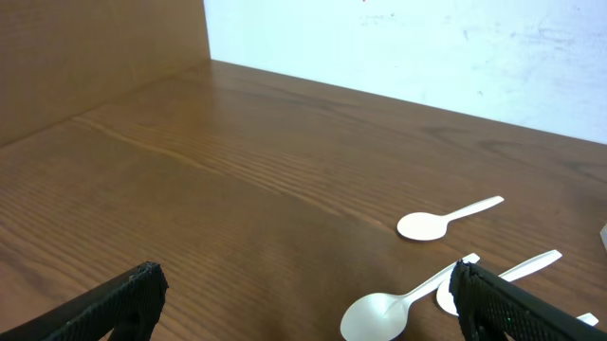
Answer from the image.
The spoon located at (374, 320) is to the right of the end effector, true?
yes
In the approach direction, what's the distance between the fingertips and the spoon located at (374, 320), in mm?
I'd say 90 millimetres.
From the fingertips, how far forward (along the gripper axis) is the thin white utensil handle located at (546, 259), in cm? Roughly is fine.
Approximately 16 centimetres.
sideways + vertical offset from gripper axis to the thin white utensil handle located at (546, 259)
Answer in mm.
You'd move 240 millimetres to the right and 140 millimetres down.
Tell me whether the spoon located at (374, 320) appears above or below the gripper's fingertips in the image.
The spoon located at (374, 320) appears below the gripper's fingertips in the image.
